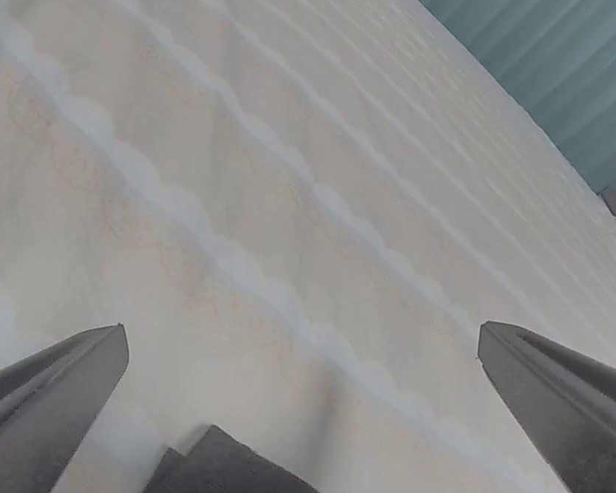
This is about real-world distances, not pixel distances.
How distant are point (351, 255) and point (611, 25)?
1.593 metres

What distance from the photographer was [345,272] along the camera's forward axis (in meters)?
0.202

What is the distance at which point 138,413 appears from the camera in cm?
11.3

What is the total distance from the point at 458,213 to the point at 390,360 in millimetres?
183

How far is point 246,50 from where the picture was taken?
24.1 cm

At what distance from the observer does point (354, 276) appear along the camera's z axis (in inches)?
8.05

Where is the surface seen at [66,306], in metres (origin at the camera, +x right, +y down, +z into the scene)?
(-0.075, 0.022, 0.111)

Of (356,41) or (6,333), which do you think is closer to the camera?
(6,333)

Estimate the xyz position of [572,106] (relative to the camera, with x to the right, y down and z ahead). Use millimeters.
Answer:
(1077, -507, 1293)

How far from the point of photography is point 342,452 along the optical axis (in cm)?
15.1

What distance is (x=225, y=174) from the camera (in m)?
0.180

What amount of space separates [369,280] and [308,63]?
188mm

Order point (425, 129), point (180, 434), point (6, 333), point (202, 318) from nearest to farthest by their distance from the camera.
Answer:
point (6, 333), point (180, 434), point (202, 318), point (425, 129)

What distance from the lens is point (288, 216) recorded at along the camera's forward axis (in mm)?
193

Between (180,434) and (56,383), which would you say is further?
(180,434)

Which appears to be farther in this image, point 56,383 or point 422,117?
point 422,117

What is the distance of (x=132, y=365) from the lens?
0.118m

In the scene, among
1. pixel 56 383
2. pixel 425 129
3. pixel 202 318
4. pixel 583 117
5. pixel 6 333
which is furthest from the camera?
pixel 583 117

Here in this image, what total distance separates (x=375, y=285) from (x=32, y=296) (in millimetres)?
160

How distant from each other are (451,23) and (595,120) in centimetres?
73.6

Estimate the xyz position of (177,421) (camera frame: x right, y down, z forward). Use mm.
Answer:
(-41, 57, 119)

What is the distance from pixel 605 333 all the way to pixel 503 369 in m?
0.507

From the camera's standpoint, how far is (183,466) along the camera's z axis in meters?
0.110
